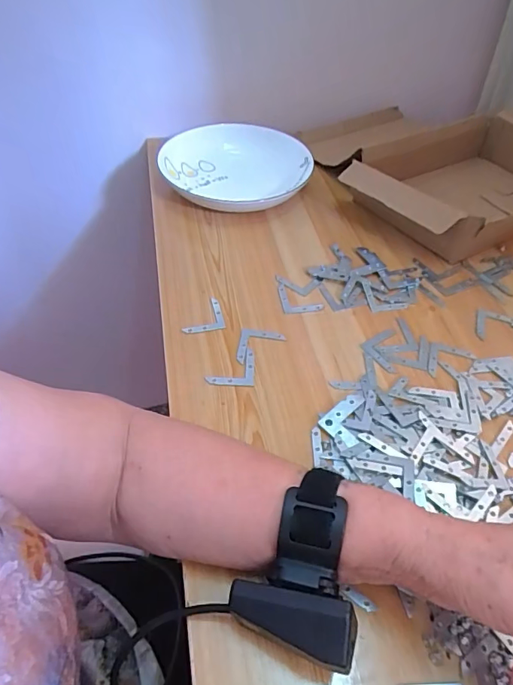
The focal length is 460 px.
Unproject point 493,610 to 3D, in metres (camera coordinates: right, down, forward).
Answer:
(0.113, 0.128, 0.218)

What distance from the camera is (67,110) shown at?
40.55 inches

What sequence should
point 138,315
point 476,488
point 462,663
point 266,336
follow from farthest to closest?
point 138,315 → point 266,336 → point 476,488 → point 462,663

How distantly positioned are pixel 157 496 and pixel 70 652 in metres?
0.091

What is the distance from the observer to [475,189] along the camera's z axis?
0.676 metres

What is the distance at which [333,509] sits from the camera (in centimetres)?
25.9

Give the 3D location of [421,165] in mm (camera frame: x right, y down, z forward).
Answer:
(257, -275, 713)

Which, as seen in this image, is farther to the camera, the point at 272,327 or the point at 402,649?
the point at 272,327

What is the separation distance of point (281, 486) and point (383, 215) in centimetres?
39.9

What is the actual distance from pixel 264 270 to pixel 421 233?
190 mm

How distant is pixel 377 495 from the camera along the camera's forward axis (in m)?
0.262

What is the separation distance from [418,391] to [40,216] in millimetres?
644

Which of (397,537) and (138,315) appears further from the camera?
(138,315)

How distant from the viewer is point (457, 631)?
28.1 cm

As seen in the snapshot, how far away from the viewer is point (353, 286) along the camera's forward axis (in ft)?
1.653

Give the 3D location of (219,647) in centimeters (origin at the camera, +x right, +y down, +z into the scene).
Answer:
(-2.2, 18.3, 27.6)

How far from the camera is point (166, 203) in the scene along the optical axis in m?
0.581

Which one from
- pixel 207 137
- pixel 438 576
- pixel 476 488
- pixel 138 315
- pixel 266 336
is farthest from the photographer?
pixel 207 137

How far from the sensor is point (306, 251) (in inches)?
21.29

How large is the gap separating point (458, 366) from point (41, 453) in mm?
362

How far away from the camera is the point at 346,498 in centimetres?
26.4

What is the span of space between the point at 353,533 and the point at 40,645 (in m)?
0.156

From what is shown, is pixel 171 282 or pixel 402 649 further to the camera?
pixel 171 282
